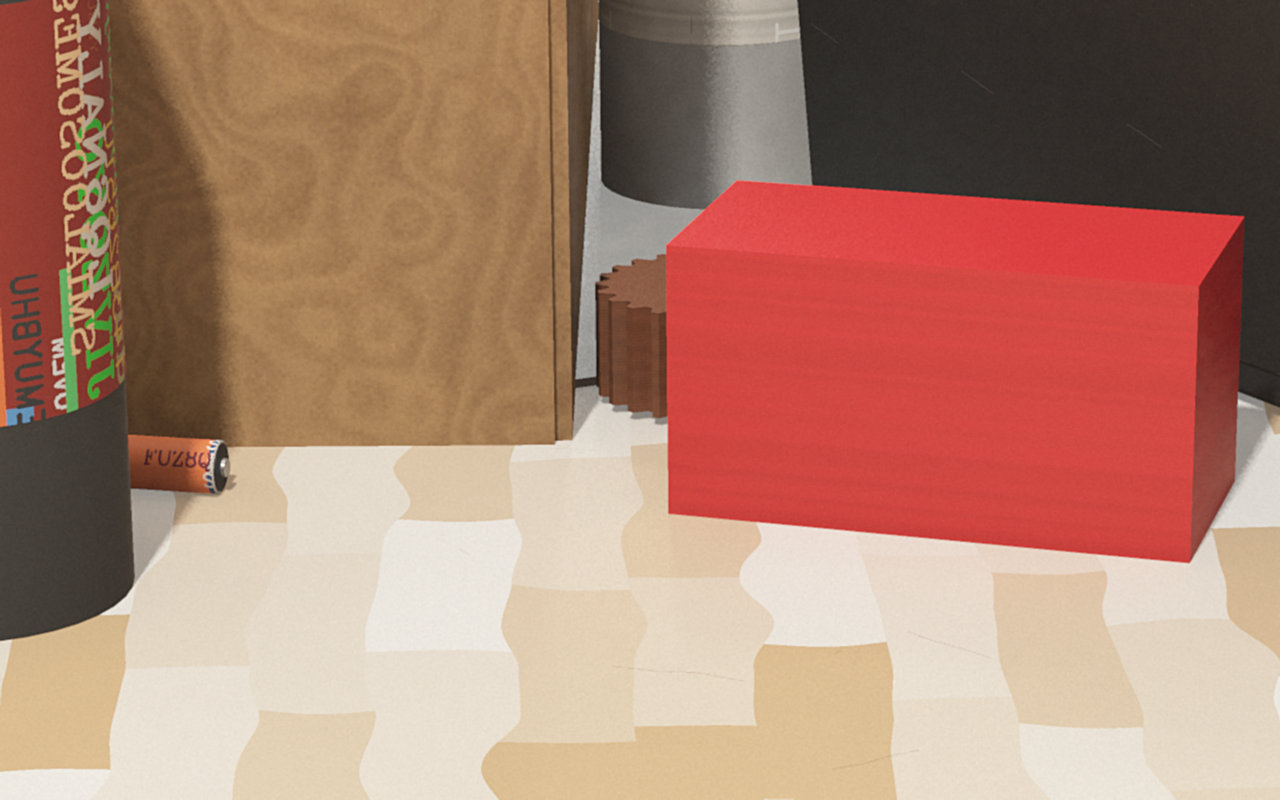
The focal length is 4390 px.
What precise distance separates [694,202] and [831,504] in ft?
0.73

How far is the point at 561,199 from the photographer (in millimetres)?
870

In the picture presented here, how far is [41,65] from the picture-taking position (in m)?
0.76

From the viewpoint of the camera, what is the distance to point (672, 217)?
1036 millimetres

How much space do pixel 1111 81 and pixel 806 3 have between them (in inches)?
4.28

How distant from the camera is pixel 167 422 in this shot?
88.2 cm

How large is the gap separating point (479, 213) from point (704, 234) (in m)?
0.06

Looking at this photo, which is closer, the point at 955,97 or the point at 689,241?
the point at 689,241

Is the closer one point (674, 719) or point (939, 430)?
point (674, 719)

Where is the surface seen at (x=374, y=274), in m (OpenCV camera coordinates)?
(-0.053, -0.025, 0.872)

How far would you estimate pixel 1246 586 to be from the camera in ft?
2.63

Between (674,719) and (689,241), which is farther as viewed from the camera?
(689,241)

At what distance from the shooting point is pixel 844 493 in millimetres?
831

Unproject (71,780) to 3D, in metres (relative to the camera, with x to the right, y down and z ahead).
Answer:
(-0.093, 0.062, 0.721)

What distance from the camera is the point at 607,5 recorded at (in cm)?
104.5

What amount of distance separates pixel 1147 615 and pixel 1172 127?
0.14m

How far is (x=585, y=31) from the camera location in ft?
3.44
